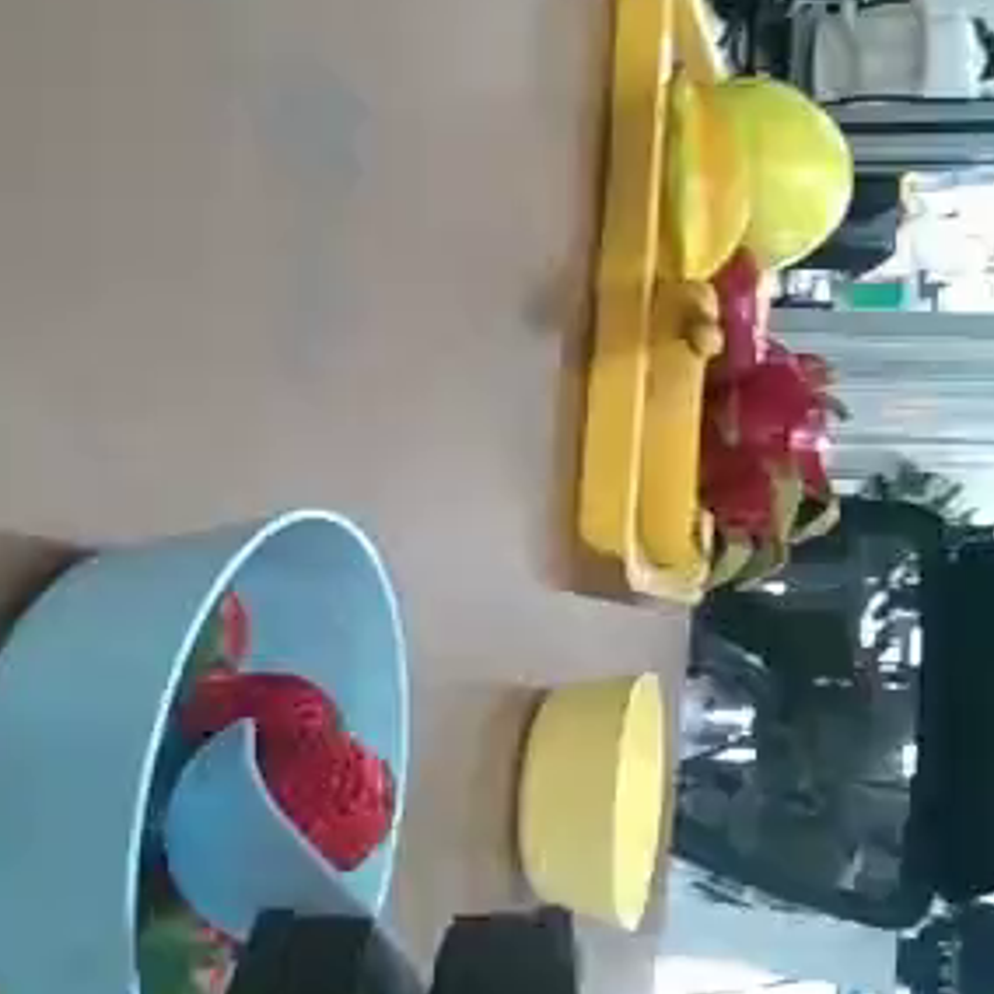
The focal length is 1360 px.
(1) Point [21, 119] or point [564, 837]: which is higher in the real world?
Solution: Point [564, 837] is higher.
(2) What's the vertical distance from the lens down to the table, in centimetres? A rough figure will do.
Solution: It's 16 cm up.
